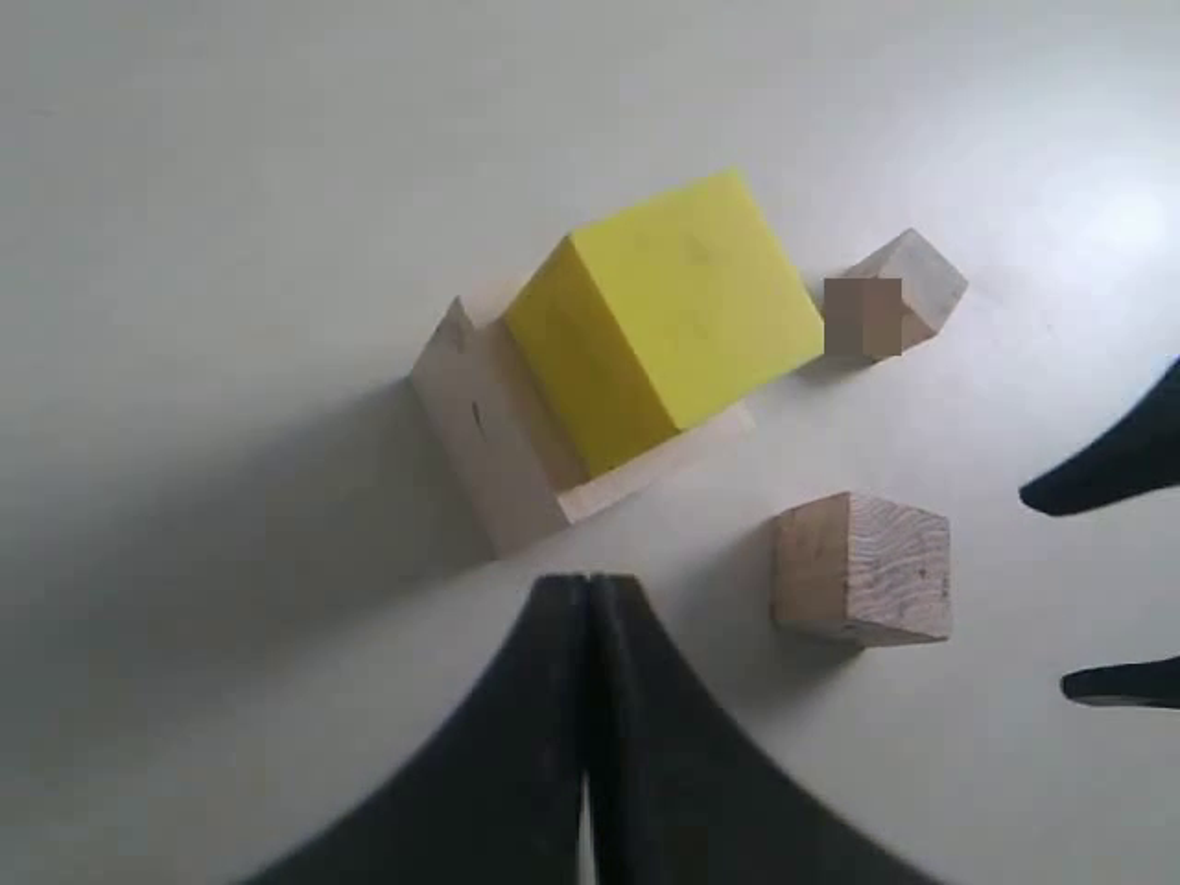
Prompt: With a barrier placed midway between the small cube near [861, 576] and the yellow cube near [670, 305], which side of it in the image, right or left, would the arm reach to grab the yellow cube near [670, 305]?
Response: left

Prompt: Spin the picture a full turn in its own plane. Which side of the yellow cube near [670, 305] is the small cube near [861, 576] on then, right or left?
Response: right

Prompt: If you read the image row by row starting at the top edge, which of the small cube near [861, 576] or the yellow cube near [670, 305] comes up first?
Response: the yellow cube

